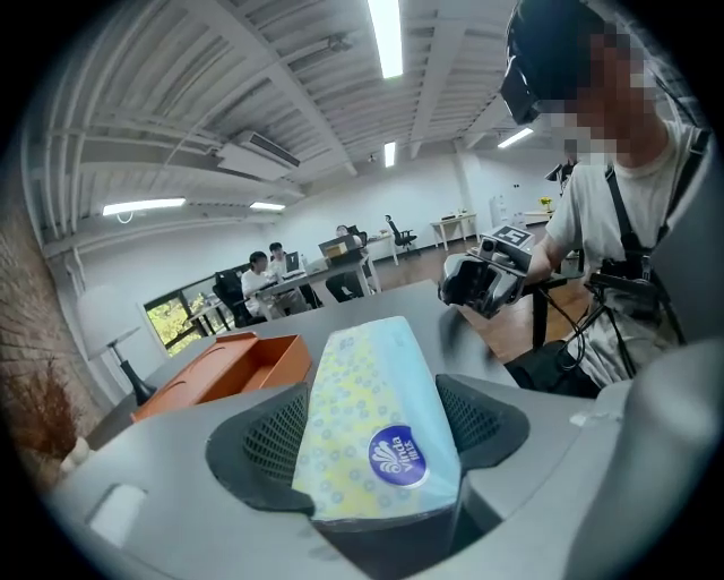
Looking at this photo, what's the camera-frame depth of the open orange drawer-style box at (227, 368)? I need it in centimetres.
about 21.7cm

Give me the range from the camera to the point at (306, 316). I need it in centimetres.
about 49.9cm

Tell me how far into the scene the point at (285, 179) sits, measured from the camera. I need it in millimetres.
about 3447mm

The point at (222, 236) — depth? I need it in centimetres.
about 330.5cm

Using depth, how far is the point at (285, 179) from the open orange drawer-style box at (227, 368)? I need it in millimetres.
about 4576mm

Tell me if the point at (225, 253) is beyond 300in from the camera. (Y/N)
N

